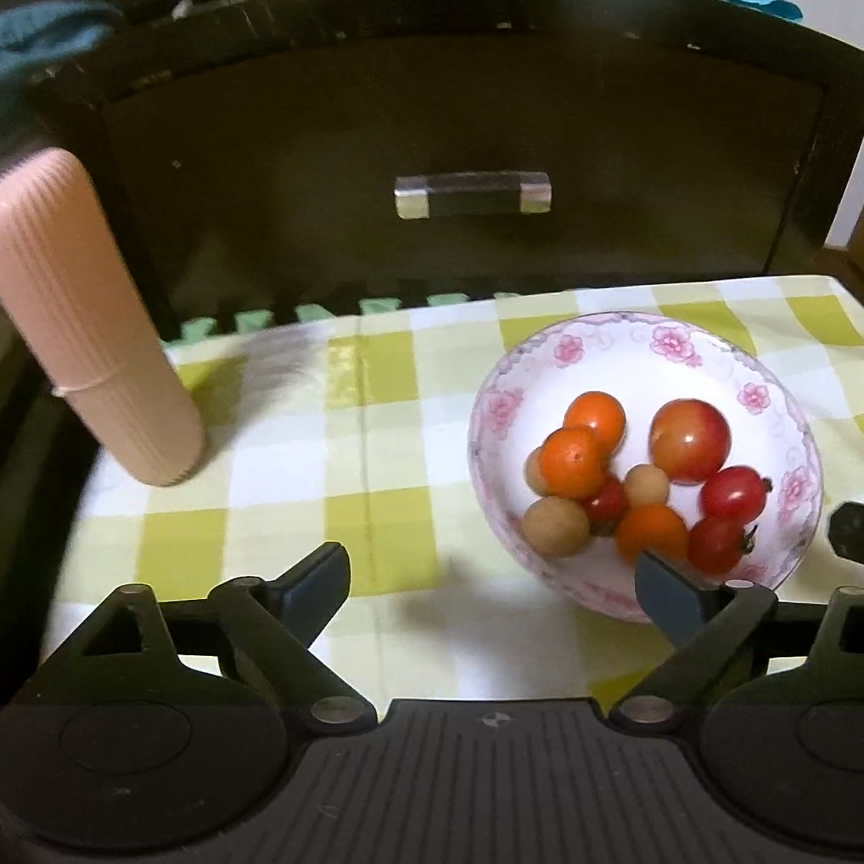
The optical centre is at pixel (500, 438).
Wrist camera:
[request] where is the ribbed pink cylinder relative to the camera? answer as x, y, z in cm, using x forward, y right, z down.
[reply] 17.7, -16.9, -3.6
